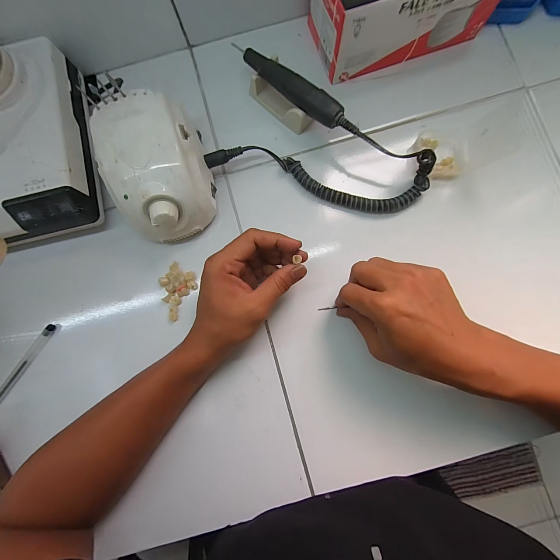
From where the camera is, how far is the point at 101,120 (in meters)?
0.27

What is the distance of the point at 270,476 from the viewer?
1.002 ft

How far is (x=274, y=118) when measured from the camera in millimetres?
353

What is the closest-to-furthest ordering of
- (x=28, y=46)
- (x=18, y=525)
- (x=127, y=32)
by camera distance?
1. (x=18, y=525)
2. (x=28, y=46)
3. (x=127, y=32)

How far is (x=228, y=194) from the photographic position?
345mm

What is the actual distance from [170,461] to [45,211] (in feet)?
1.01

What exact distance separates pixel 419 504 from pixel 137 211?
39.6 cm

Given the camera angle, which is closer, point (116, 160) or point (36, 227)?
point (116, 160)

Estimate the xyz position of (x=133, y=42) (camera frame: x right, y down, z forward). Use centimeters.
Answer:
(-24.4, -39.5, 44.4)

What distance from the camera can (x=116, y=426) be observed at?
0.25 meters

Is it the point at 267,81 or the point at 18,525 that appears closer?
the point at 18,525

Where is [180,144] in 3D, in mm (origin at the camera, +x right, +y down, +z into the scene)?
(-104, -141, 277)

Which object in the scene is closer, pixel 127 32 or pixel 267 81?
pixel 267 81

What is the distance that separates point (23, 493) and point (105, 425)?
3.33 inches

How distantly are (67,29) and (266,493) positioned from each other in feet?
2.14

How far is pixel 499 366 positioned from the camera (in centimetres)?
22.1

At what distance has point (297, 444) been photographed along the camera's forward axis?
306 mm

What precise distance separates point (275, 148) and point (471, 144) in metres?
0.24

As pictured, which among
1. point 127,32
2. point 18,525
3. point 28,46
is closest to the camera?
point 18,525

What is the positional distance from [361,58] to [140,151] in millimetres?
285

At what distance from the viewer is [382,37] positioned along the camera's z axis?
311 millimetres

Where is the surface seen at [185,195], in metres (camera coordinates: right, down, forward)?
(-0.101, -0.091, 0.285)

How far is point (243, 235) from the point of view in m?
0.26
